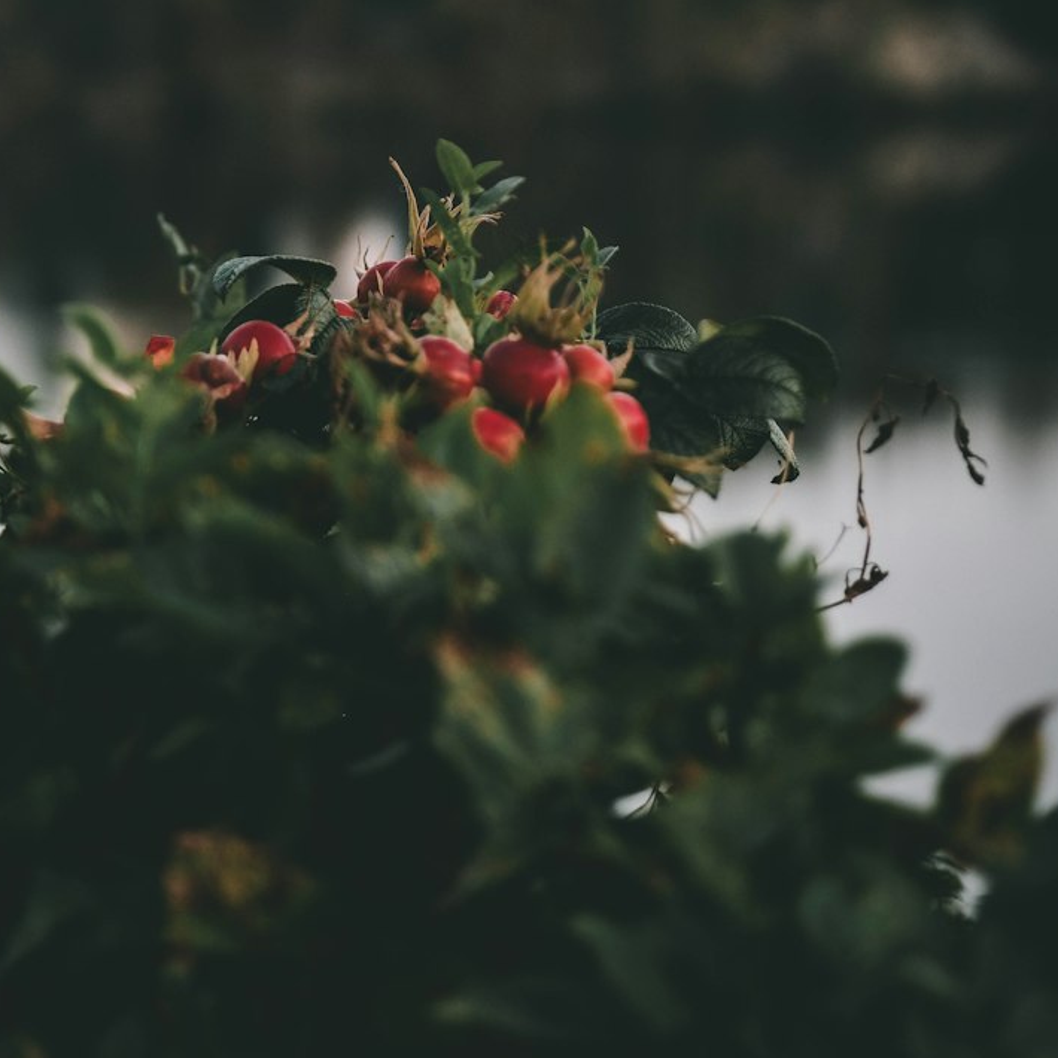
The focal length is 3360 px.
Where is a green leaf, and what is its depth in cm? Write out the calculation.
Position in the image: (733, 382)
Endpoints: (608, 339), (805, 404)
Span in pixels = √((805 − 608)² + (404 − 339)²) = 207 px
Real span ≈ 6.4 cm
Distance from the camera = focal length × real span / span in pixels = 3360 × 6.4 / 207 = 103.9 cm
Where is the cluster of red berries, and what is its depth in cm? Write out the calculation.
Position in the image: (426, 355)
Endpoints: (155, 337), (632, 395)
Span in pixels = √((632 − 155)² + (395 − 337)²) = 481 px
Real span ≈ 14.1 cm
Distance from the camera = focal length × real span / span in pixels = 3360 × 14.1 / 481 = 98.5 cm
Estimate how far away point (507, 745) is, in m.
0.818
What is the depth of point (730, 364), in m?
1.034
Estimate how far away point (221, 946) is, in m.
0.850
